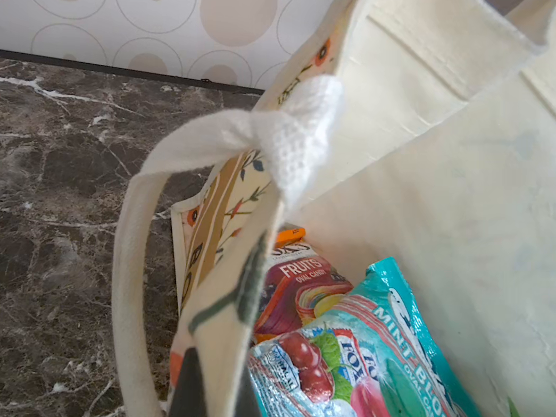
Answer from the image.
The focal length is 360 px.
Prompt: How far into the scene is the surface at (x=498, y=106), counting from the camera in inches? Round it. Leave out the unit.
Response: 8

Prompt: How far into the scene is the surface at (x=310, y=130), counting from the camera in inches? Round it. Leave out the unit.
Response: 3

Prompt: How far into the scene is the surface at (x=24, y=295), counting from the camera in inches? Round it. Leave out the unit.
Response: 11

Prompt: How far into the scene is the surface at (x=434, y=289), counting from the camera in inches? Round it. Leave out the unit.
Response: 11

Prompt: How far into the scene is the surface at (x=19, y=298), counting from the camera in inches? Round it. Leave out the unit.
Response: 11

